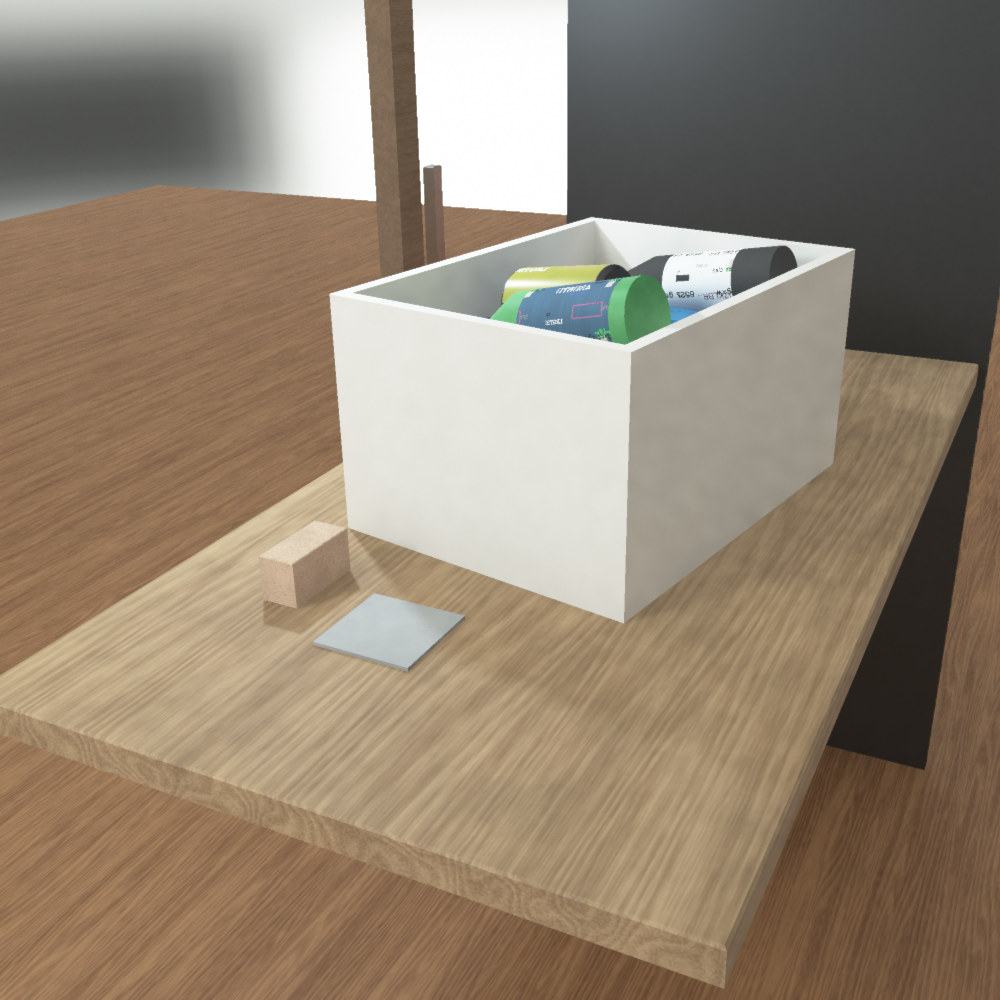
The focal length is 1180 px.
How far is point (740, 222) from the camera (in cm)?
156.6
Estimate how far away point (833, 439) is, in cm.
119.2
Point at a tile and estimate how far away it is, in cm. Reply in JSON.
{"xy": [389, 631], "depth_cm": 91.1}
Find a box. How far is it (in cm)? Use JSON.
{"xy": [304, 564], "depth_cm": 94.9}
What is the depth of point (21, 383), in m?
3.52
